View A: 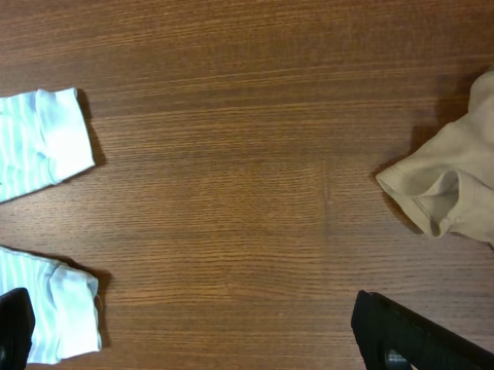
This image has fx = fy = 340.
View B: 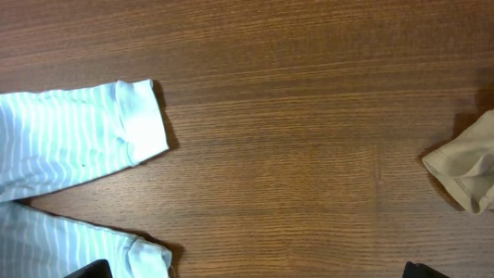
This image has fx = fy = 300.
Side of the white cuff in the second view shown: left.
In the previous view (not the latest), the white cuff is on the left.
